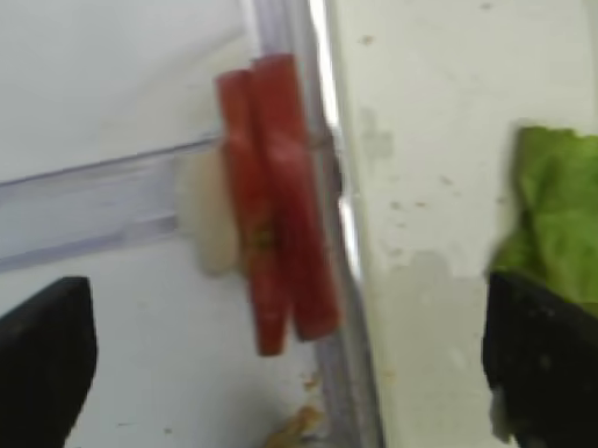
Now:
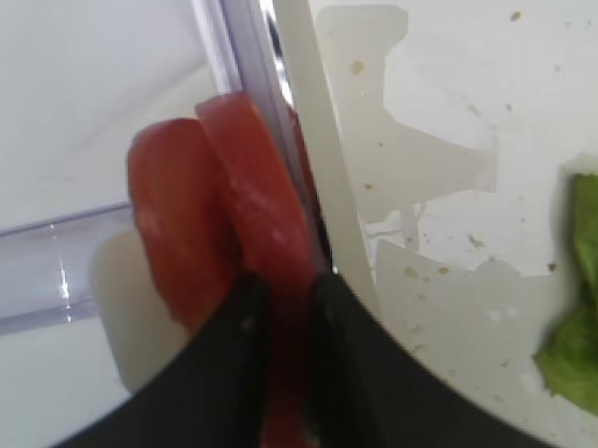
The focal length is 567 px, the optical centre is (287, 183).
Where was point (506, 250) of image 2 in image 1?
[468, 186]
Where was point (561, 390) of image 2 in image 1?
hidden
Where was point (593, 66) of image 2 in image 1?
[536, 49]
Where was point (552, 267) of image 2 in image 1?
[500, 201]
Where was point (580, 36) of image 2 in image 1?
[528, 26]
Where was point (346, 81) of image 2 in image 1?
[357, 49]
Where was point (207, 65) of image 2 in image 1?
[246, 35]
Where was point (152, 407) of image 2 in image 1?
on the gripper
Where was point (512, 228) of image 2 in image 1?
[473, 169]
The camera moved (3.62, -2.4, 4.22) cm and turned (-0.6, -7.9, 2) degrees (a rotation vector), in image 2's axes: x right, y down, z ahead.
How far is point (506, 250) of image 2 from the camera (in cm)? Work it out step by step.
Same point in image 1: (468, 186)
Lens distortion: small
Without the rotation = (468, 186) rotated by (0.6, 7.9, -2) degrees = (559, 172)
Shift in y = 172 - 250 = -78 px
Pixels from centre = 172 - 183 = -11 px
Depth = (focal length * move down - pixels from centre * move ahead) / shift = (567 * (-2.4) - (-11) * 4.22) / (-78) = (-1360.8 - (-46.42)) / (-78) = -1314.38 / (-78) = 16.9 cm
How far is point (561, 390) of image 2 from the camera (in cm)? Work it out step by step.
Same point in image 1: hidden, so can't triangulate
Depth by eye: about 17.7 cm
